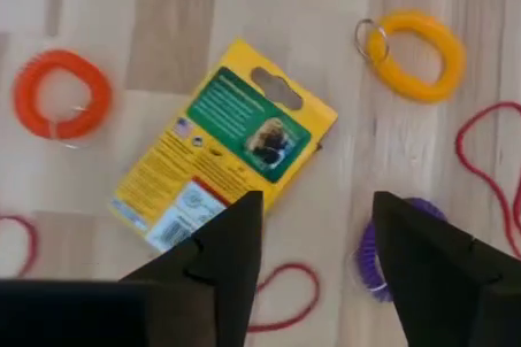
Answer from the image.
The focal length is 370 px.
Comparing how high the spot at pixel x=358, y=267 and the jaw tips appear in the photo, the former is lower.
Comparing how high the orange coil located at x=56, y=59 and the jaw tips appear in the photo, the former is higher.
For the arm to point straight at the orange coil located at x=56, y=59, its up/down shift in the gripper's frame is 25 millimetres up.
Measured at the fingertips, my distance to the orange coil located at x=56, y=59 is 187 millimetres.
